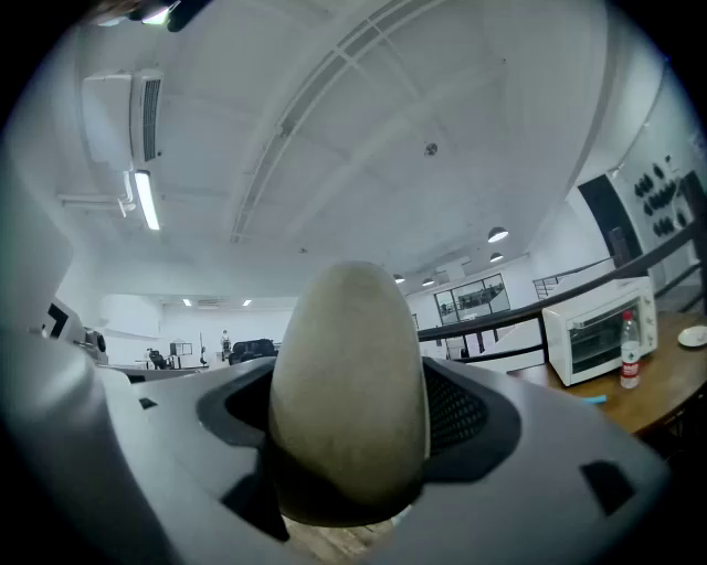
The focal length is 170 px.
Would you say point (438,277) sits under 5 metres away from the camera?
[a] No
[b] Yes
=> [a]
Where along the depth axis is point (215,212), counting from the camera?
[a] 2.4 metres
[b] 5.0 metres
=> [a]
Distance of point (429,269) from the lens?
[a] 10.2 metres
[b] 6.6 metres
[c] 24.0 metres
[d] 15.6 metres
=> [b]
